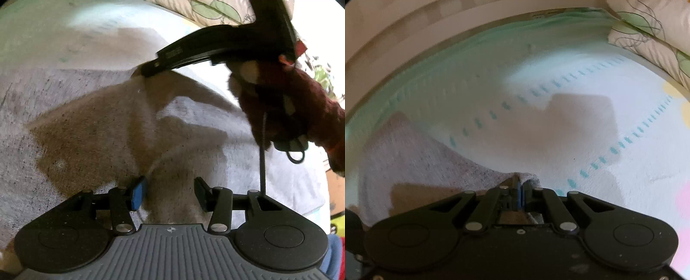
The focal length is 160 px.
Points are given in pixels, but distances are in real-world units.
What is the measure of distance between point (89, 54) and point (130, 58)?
0.207ft

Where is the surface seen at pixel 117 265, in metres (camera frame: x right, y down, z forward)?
(-0.018, 0.040, 0.040)

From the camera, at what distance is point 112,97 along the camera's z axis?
0.548 ft

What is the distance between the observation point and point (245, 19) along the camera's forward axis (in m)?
0.380

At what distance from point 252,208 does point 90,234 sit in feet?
0.261

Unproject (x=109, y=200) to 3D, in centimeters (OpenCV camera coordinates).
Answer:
(-3.6, 3.2, 8.4)

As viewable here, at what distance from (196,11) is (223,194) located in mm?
591

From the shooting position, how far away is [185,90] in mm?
228

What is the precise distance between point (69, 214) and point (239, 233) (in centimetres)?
7.9

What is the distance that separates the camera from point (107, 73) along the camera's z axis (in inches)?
7.01

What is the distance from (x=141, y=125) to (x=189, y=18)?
510mm

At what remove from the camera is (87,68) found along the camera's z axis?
0.168m

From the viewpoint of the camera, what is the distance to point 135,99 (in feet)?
0.590

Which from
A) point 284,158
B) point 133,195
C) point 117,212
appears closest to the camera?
point 117,212

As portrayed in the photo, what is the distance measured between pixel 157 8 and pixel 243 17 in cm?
29.4

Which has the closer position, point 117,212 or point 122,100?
point 117,212

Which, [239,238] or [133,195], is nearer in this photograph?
[239,238]

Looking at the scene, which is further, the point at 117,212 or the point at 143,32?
the point at 143,32

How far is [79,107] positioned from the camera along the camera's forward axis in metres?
0.144

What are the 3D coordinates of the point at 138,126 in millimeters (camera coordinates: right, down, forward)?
(-35, -20, 166)

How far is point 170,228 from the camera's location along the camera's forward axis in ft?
0.201

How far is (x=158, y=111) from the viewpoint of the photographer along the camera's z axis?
188 mm

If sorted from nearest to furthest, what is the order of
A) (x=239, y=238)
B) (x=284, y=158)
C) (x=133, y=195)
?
(x=239, y=238), (x=133, y=195), (x=284, y=158)
